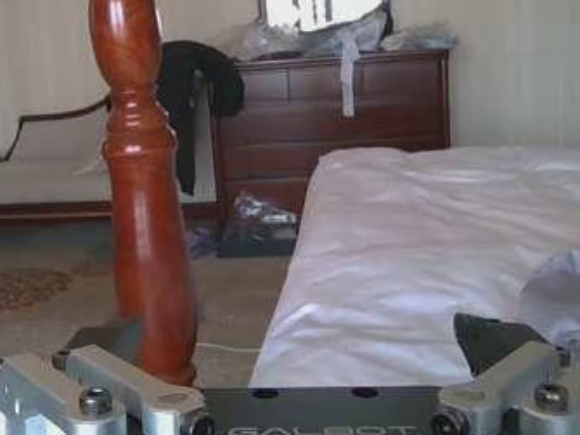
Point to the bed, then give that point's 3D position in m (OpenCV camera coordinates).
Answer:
(485, 207), at (0.352, -0.020, 1.241)

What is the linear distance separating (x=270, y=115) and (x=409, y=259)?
97.55 inches

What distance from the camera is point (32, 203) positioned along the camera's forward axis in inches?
127.32

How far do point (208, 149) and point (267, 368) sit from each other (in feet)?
9.25

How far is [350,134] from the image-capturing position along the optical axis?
130.80 inches

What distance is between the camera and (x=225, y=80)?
10.528ft

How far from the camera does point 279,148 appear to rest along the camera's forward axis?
336.4 cm

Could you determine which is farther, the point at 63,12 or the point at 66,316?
the point at 63,12

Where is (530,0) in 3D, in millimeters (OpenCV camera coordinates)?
(1274, -1148, 3574)

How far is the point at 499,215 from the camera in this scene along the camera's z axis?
1.16 meters

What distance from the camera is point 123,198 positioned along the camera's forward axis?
0.77 m

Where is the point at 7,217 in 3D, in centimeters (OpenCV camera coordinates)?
(-137.5, -0.1, 327.9)

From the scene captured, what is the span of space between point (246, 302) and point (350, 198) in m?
1.31

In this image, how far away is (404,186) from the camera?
1427 millimetres

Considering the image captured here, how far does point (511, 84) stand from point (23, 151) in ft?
9.03

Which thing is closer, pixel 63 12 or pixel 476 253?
pixel 476 253

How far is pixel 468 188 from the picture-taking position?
1411mm

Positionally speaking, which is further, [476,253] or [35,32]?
[35,32]
